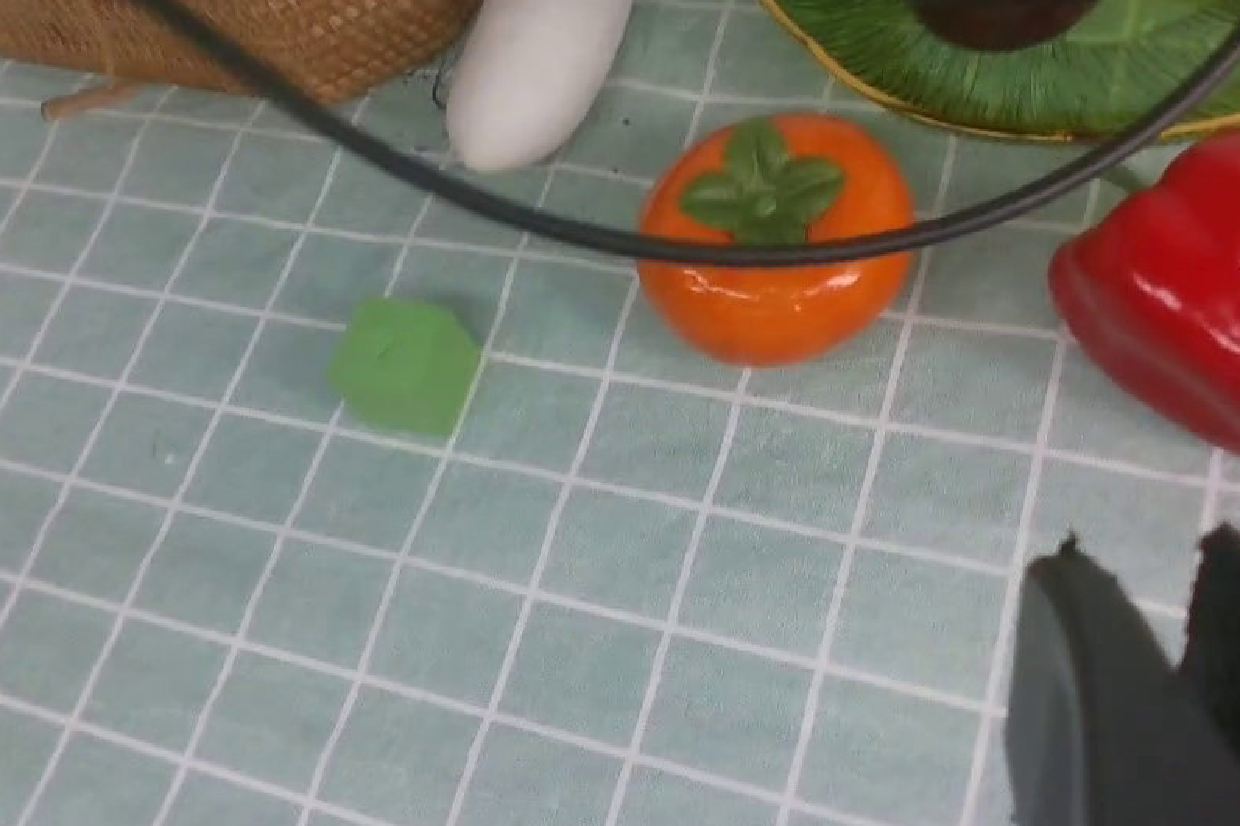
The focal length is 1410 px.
**Question:** I'm wondering whether the small green cube is less wide than 8.9 cm.
**Answer:** Yes

**Question:** Next, the distance between the small green cube at [404, 363] and the pepper at [1236, 287].
**Answer:** Roughly 25.5 cm

**Question:** Which is closer to the camera if you compare the small green cube and the pepper?
**Answer:** The pepper

